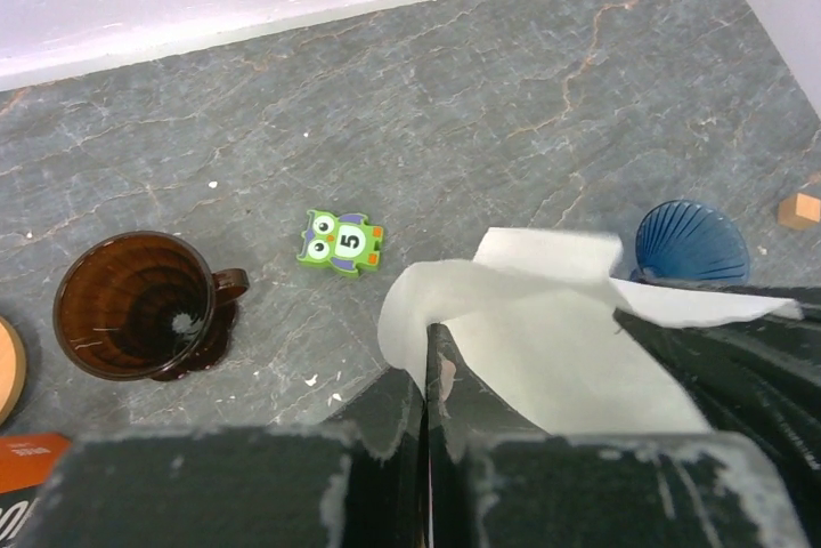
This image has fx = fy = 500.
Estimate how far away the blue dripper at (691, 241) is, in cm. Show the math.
Actual span ≈ 9.1 cm
Opposite edges: (635, 238), (745, 244)
Span in pixels = sqrt((745 - 635)^2 + (244 - 238)^2) = 110 px
Distance = focal length * actual span / span in pixels = 500 * 9.1 / 110 = 41.4 cm
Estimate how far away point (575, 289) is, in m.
0.135
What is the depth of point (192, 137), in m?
0.462
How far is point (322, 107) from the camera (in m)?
0.484
